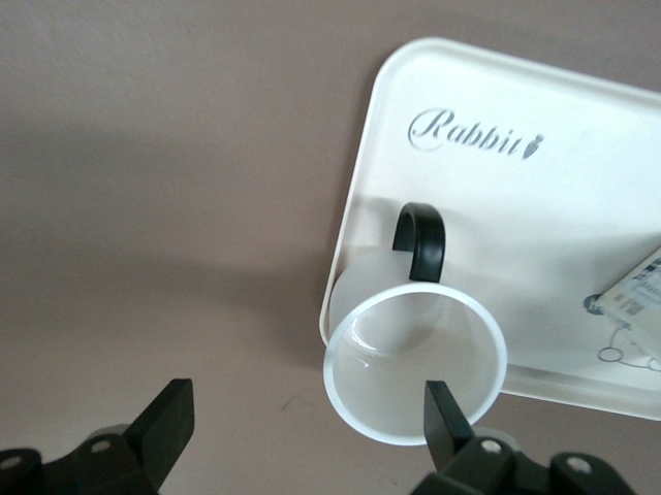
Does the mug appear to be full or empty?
It appears empty.

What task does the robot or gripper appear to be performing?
The gripper appears to be handling a mug at the edge of a tray.

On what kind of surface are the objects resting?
They are resting on a plain, smooth, greyish-brown surface.

I'm trying to figure out if the spot at pixel column 420, row 266 or the spot at pixel column 197, row 209 is closer to the camera. Which?
The spot at pixel column 420, row 266

I'd like to know which is nearer the camera: the spot at pixel column 433, row 59 or the spot at pixel column 66, row 427.
The spot at pixel column 433, row 59

Distance of the spot at pixel column 603, row 93 from the lens? Measure in cm.
25 centimetres

